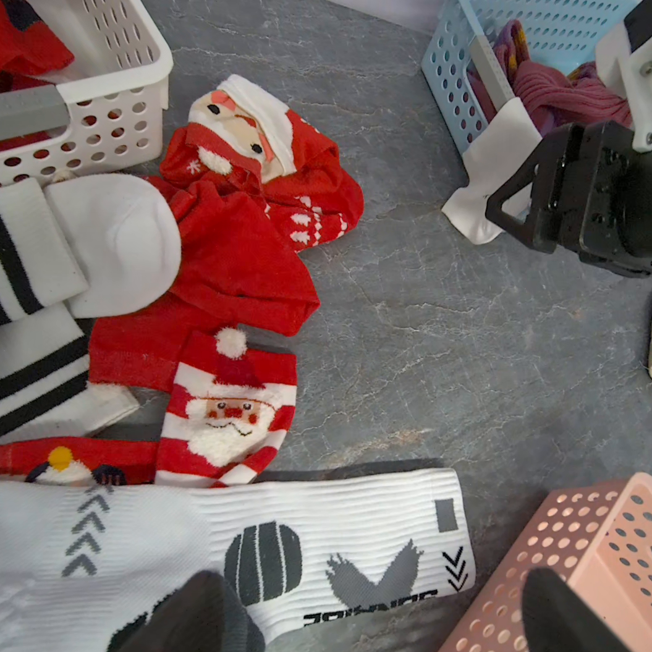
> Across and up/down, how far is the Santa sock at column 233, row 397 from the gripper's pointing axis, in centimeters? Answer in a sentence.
Aligning the claw with the Santa sock at column 233, row 397 in gripper coordinates takes 8.5 centimeters left and 5.6 centimeters down.
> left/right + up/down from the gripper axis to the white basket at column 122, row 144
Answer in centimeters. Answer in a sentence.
To center the white basket at column 122, row 144 on the tool axis, the gripper moves 15.6 centimeters left and 8.3 centimeters up.
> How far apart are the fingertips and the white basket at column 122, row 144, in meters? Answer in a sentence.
The separation between the fingertips and the white basket at column 122, row 144 measures 0.296 meters.
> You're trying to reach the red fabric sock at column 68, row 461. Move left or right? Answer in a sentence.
The red fabric sock at column 68, row 461 lies to the gripper's left.
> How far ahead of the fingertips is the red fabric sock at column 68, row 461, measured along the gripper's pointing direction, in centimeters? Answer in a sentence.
Projected onto the approach axis, the distance from the fingertips to the red fabric sock at column 68, row 461 comes to 11.3 centimeters.
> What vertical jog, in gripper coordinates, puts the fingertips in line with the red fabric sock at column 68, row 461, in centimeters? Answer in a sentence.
The TCP, moving up or down in the tool frame to center on the red fabric sock at column 68, row 461, needs to go 5.8 centimeters down.
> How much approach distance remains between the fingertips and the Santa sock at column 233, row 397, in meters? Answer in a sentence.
Only counting the approach direction, the Santa sock at column 233, row 397 is forward of the fingertip plane by 0.171 meters.
